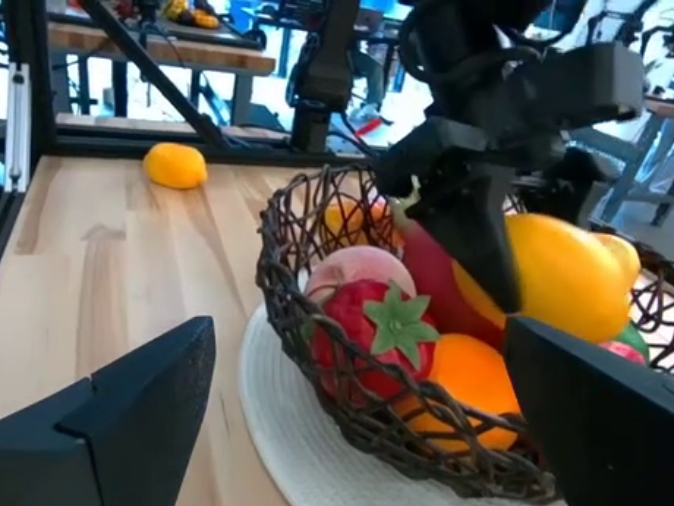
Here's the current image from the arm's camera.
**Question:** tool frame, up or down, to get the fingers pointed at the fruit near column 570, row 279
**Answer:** Move down.

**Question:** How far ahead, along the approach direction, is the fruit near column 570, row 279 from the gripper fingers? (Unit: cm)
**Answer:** It's 12.8cm.

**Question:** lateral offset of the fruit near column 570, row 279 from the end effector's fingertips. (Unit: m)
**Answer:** Roughly 0.113m to the right.

